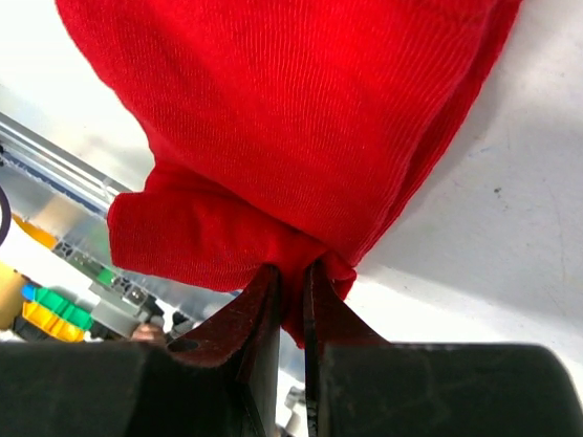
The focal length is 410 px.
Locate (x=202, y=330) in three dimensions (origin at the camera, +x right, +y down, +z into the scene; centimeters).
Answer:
(-1.8, 2.3, 8.4)

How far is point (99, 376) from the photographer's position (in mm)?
34

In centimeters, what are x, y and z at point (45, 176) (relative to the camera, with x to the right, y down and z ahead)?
(-17.9, -3.1, 30.6)

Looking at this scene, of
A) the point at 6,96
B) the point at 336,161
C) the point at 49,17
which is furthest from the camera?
the point at 6,96

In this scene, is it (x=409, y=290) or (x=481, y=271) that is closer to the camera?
(x=481, y=271)

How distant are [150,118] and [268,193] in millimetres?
37

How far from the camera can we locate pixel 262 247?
13.4cm

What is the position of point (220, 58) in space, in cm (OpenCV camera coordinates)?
(-1.5, -3.3, 8.5)

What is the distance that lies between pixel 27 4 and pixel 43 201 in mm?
385

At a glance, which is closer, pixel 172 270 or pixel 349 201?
pixel 349 201

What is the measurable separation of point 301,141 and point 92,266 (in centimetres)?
82.1

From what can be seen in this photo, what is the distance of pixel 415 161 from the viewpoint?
0.084m

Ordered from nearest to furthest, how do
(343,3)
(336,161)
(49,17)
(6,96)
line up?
1. (343,3)
2. (336,161)
3. (49,17)
4. (6,96)

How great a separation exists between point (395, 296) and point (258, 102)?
103 mm

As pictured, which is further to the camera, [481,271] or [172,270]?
[172,270]

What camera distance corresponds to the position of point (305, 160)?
100mm

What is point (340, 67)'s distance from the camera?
7.3cm

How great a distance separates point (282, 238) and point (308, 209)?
0.021m

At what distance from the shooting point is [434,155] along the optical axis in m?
0.080

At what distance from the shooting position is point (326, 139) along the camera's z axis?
9.0 cm

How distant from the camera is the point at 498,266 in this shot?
4.20 inches

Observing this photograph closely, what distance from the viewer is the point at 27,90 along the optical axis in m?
0.183
